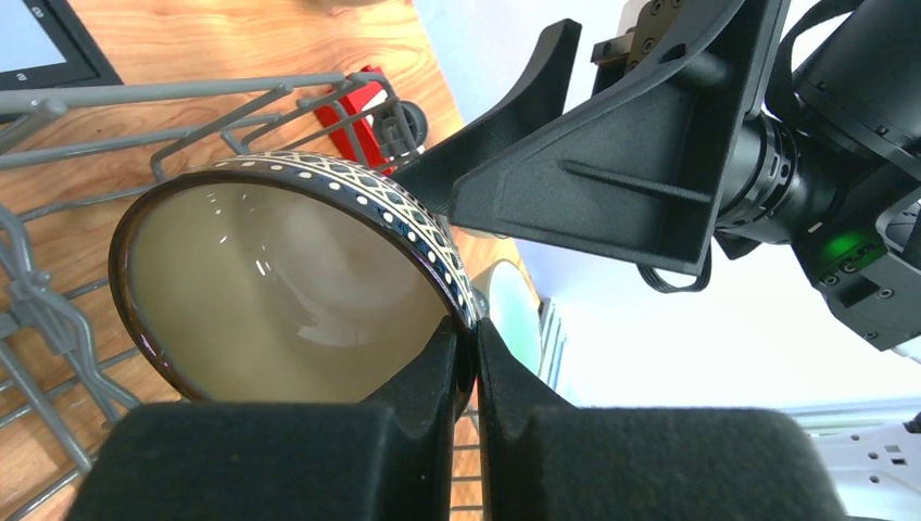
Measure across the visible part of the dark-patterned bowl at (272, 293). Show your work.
Real span ≈ 10.9 cm
Edge pixels: (109, 276), (466, 276)
Span in pixels = 466 - 109 = 357 px
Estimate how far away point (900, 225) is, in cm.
20.4
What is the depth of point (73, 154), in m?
0.179
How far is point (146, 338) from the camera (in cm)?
15.6
